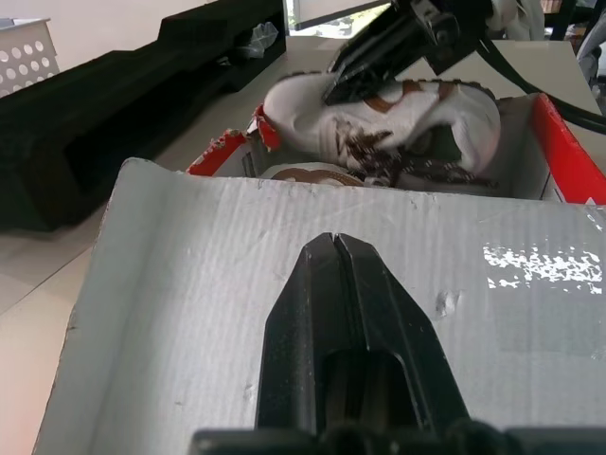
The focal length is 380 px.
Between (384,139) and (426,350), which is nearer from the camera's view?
(426,350)

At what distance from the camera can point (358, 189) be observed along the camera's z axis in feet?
0.48

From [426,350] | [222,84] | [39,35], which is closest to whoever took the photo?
[426,350]

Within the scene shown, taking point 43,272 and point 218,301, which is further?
point 43,272

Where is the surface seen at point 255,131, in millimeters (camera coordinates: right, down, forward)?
(-28, -59, 228)

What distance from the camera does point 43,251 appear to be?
0.914 feet

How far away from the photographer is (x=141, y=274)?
14.6 cm

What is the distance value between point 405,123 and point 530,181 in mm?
82

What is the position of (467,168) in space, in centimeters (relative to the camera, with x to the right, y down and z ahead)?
(8.7, -3.2, 19.7)

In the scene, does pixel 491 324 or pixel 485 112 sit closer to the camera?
pixel 491 324

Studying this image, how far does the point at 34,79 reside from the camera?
1.144 feet

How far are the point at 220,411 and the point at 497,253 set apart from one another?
4.19 inches

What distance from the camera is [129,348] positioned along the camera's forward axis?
134mm

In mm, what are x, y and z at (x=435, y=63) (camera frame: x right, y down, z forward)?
(80, -99, 223)

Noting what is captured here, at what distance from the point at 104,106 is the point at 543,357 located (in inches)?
13.82

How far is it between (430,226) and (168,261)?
10.0cm

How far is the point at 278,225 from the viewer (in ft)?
0.47

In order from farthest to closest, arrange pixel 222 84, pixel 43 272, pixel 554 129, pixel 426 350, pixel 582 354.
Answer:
pixel 222 84, pixel 43 272, pixel 554 129, pixel 582 354, pixel 426 350

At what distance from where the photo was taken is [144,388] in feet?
0.42

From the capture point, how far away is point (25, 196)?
277 millimetres

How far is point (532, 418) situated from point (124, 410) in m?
0.13

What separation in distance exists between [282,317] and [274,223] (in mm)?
79

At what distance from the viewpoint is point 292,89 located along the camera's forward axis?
0.717 feet
